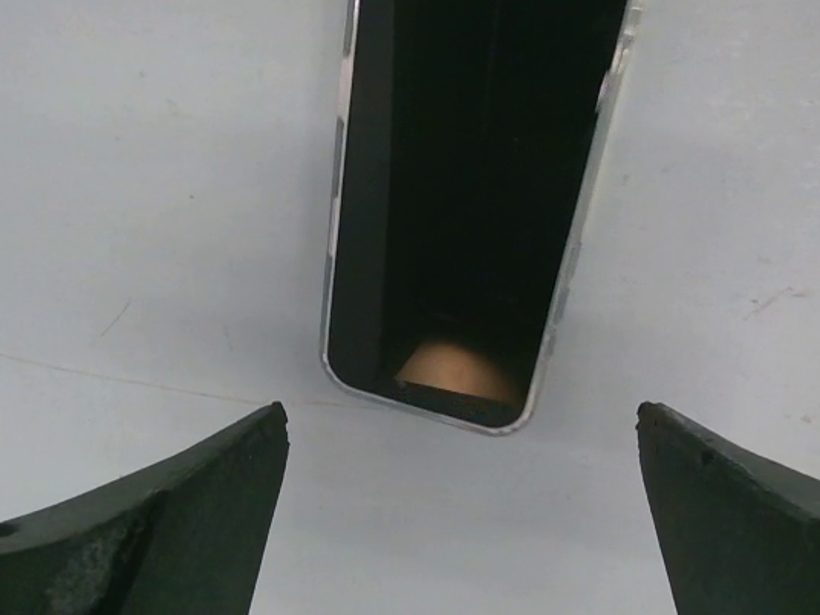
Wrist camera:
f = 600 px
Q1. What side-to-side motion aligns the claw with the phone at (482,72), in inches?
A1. right: 0.2 in

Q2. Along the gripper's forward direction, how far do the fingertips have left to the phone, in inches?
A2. 2.9 in

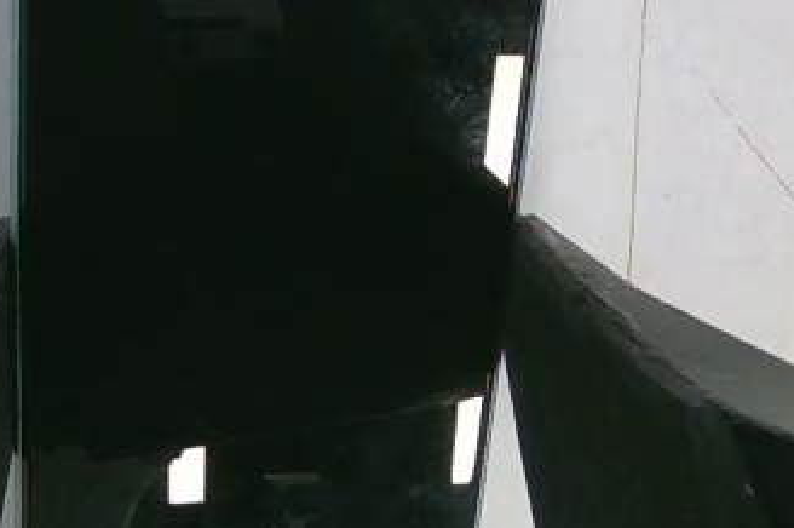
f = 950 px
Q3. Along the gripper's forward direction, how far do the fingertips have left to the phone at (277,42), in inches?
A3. 0.3 in

